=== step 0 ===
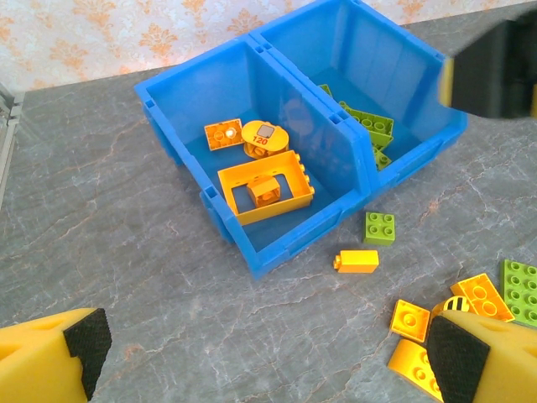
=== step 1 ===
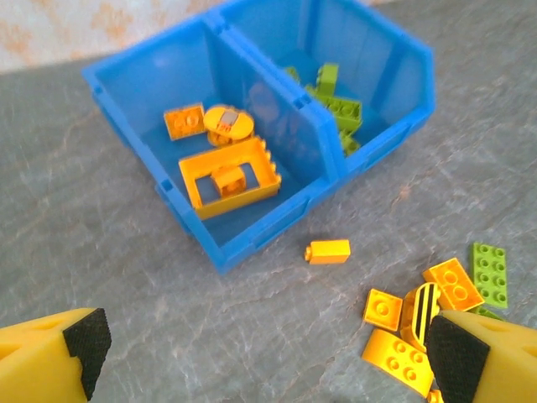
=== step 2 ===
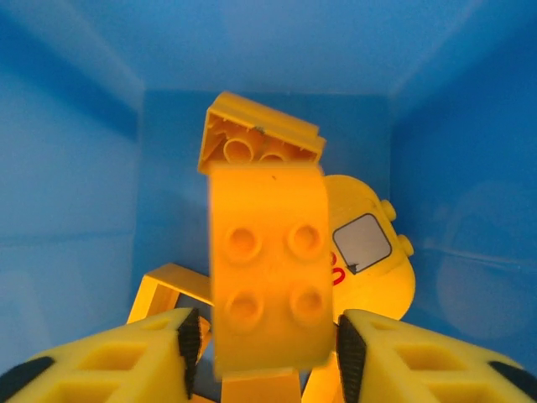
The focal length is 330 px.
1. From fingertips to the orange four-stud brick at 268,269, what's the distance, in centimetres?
I estimate 2.4 cm.
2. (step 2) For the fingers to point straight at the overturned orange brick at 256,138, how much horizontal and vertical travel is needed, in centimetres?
Go 0.5 cm to the left and 3.7 cm up.
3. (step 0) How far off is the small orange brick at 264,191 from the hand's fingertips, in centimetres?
Looks like 29.1 cm.
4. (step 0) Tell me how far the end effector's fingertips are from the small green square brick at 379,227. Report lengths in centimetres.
30.6 cm.
